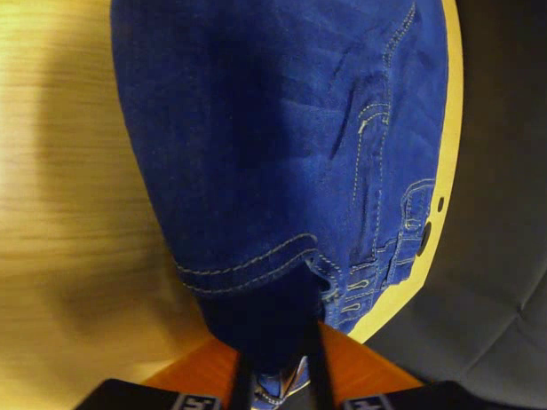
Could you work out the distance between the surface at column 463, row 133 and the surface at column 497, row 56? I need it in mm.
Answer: approx 193 mm
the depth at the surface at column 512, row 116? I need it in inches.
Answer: It's 13.1 in away.
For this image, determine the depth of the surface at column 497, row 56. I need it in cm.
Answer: Roughly 32.1 cm.
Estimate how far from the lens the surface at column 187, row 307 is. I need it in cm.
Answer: I'd estimate 11.7 cm.
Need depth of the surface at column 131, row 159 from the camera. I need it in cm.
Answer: It's about 8.8 cm away.
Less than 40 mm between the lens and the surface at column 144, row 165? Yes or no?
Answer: No.
